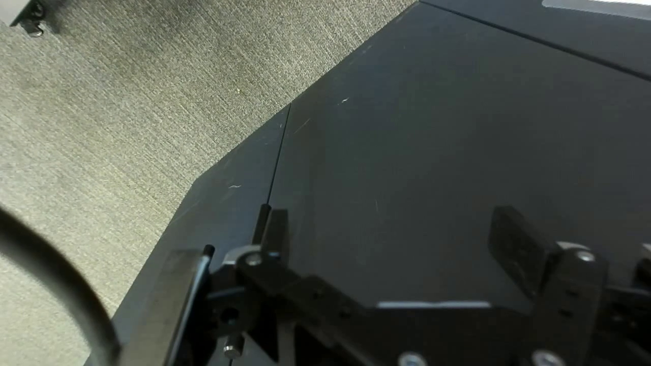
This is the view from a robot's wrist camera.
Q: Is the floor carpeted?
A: Yes, it's carpeted.
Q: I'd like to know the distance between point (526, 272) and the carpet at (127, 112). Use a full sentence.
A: Taking depth into account, point (526, 272) and the carpet at (127, 112) are 106.6cm apart.
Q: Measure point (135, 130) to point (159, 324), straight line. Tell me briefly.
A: Point (159, 324) lies at a distance from point (135, 130) of about 106.3cm.
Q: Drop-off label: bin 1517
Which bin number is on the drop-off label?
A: The drop-off label says bin 1517.
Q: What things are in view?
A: A black tabletop, grey carpet, a black gripper and a dark cable.
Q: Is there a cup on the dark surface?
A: No, there is no cup on the dark surface.
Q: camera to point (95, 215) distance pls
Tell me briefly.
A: The scene depth at point (95, 215) is 116.7cm.
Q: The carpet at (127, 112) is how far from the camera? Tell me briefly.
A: Measured from the camera, the carpet at (127, 112) is 98.8cm away.
